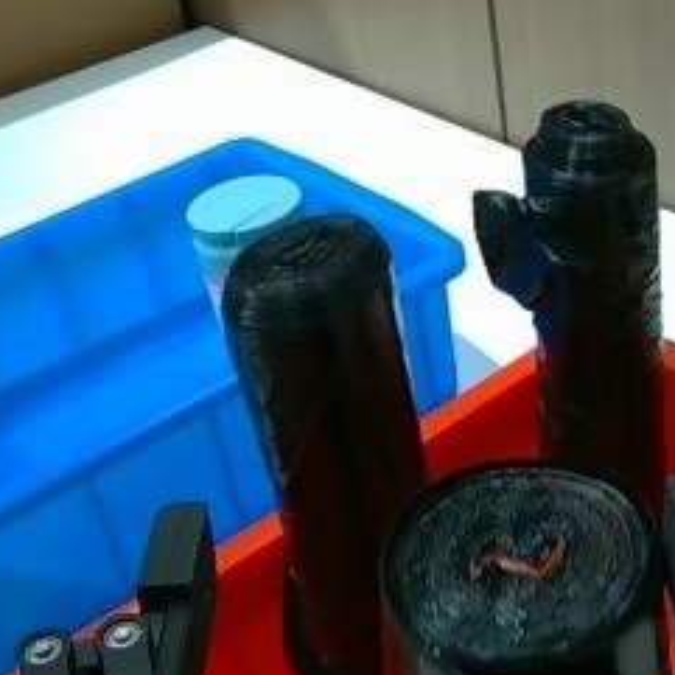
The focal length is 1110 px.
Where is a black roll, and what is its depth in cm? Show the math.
Pixel: (525, 603)
Opposite edges: (390, 616), (662, 616)
Span in the image = 662 - 390 = 272 px
Actual span: about 4.1 cm
Distance from the camera = focal length * actual span / span in the image = 1110 * 4.1 / 272 = 16.7 cm
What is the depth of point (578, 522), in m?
0.18
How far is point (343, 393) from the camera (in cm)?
25.9
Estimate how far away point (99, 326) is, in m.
0.53
